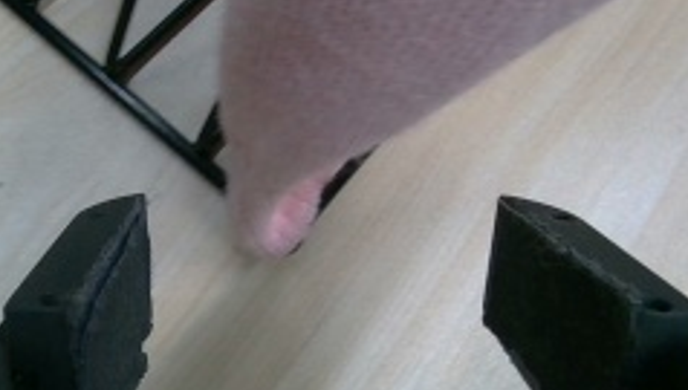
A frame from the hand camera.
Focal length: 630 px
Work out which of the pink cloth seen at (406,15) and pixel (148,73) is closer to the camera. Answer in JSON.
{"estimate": "pink cloth seen at (406,15)"}
